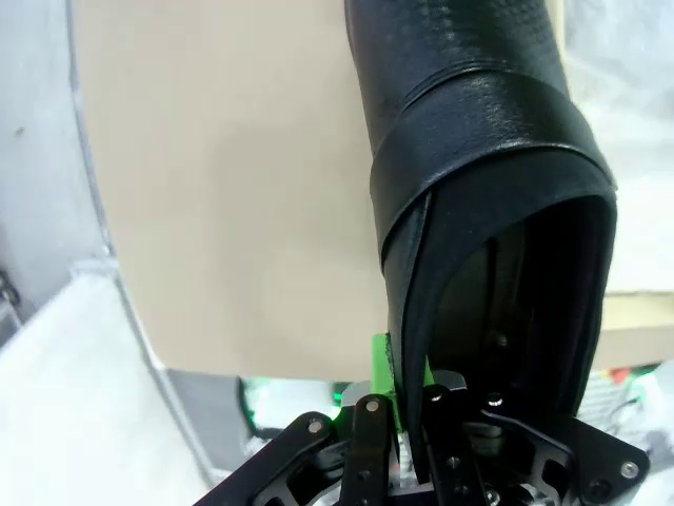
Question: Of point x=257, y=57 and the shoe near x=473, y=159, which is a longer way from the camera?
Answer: point x=257, y=57

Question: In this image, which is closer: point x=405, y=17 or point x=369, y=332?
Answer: point x=405, y=17

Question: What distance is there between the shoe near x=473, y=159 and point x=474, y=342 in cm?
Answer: about 10.6 centimeters

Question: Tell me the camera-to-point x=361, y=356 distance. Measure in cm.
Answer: about 46.9 centimeters

